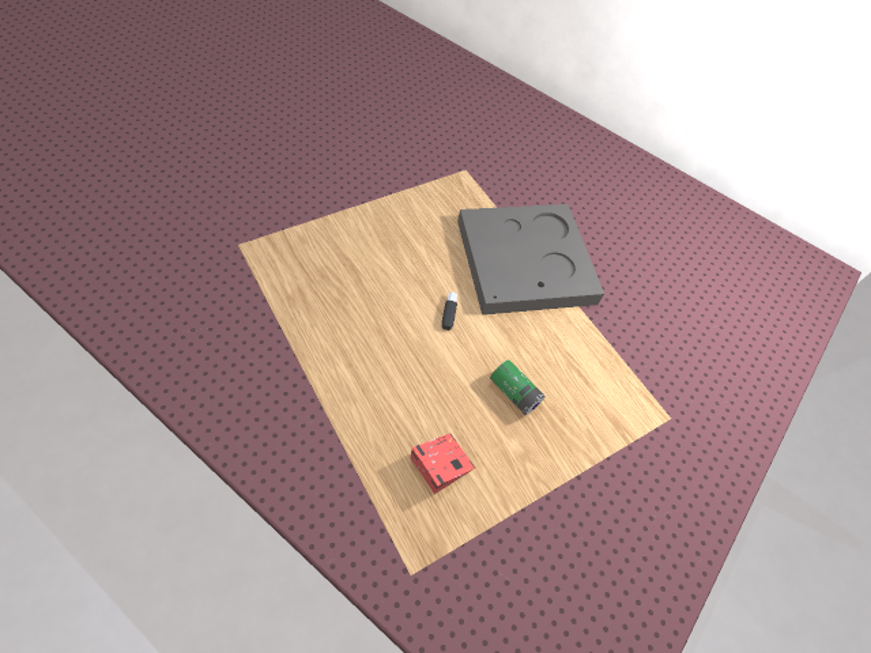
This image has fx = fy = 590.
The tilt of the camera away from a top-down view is 34 degrees.
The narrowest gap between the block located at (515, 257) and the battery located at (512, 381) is 0.083 metres.
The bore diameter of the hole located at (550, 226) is 0.053 metres.
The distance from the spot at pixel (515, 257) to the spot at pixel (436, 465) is 0.316 metres.
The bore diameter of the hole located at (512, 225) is 0.026 metres.
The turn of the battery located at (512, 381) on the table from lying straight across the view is 50 degrees.
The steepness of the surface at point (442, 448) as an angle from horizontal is 28 degrees.
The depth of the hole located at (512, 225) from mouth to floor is 0.003 metres.
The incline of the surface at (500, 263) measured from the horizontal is 0 degrees.
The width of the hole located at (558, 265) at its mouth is 0.048 metres.
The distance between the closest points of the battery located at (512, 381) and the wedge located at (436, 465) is 0.081 metres.
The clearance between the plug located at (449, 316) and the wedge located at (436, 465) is 0.139 metres.
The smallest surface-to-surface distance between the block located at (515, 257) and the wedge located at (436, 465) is 0.174 metres.
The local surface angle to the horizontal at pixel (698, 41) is 90 degrees.
